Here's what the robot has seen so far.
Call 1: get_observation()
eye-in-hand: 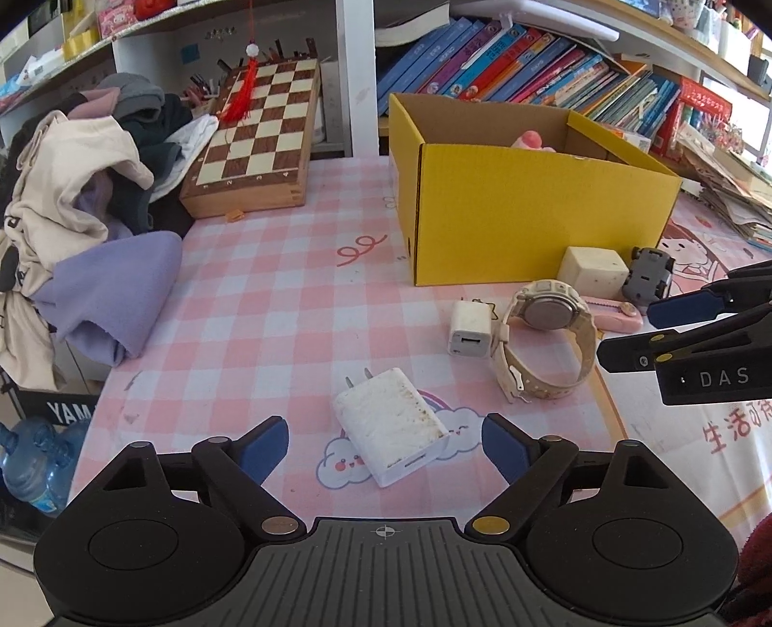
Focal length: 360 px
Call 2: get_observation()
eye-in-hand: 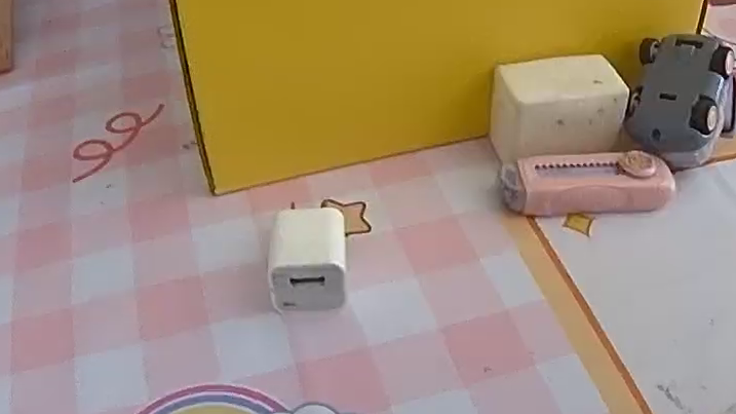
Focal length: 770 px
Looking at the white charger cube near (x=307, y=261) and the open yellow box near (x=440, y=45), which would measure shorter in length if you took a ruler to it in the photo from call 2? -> white charger cube
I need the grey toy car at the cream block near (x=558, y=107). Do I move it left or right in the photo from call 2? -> left
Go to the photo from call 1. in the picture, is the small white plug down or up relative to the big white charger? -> up
